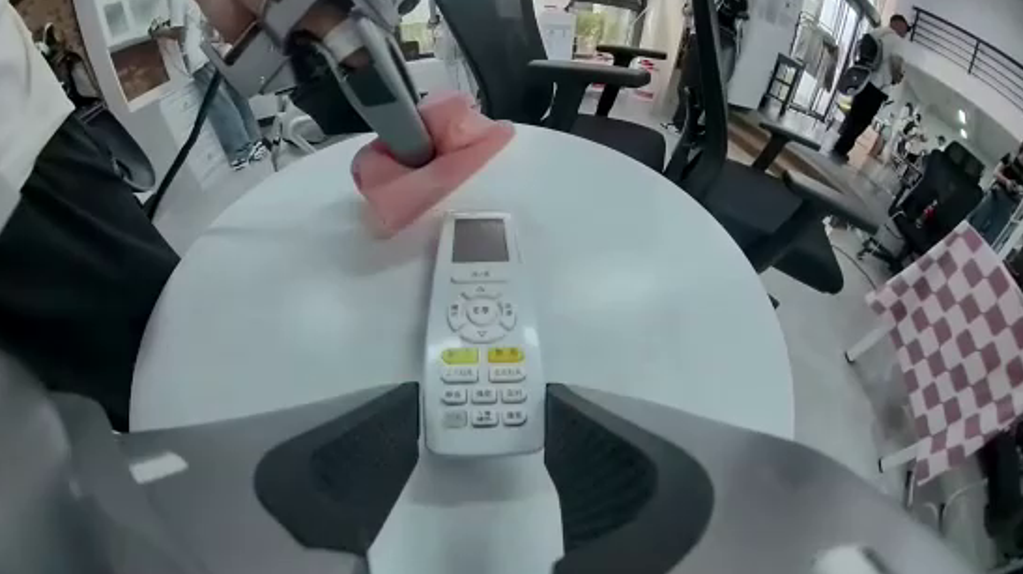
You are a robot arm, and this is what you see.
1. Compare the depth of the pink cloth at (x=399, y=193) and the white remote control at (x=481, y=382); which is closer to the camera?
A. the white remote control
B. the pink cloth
A. the white remote control
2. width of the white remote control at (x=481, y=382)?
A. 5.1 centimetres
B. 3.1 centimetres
A. 5.1 centimetres
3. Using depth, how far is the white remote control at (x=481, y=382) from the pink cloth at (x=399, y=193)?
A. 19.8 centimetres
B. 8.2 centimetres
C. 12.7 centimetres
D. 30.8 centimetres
C. 12.7 centimetres
